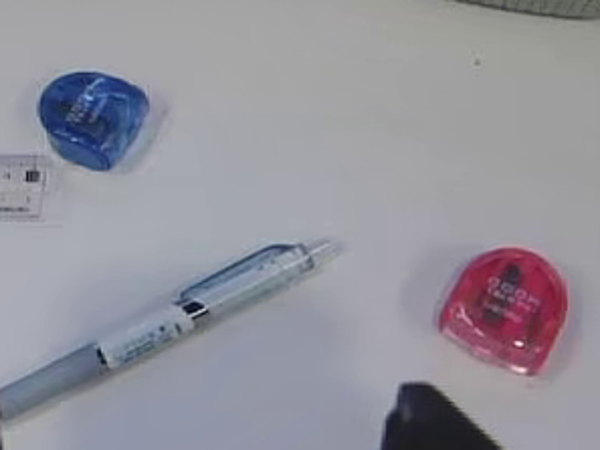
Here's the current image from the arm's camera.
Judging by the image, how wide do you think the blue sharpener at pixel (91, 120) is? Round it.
0.04 m
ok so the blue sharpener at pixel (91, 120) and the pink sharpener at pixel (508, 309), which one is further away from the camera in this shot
the blue sharpener
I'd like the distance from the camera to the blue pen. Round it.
0.35 m
